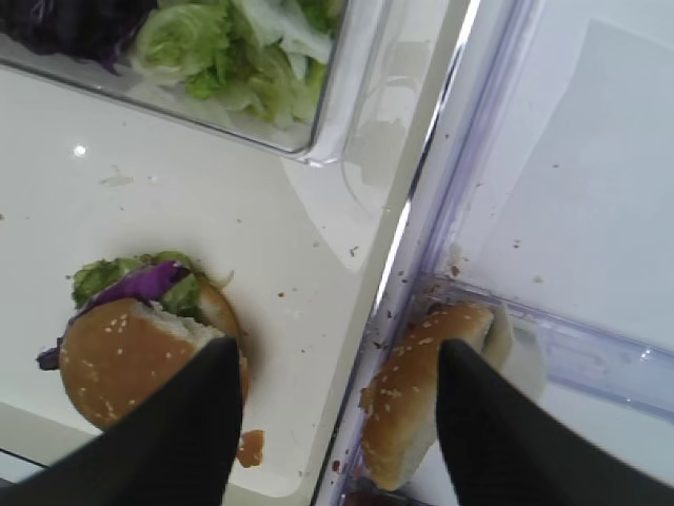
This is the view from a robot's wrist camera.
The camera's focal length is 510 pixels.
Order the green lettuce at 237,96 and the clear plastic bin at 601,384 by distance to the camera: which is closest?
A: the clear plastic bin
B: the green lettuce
B
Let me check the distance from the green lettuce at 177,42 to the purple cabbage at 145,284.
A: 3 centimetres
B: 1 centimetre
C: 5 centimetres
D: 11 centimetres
D
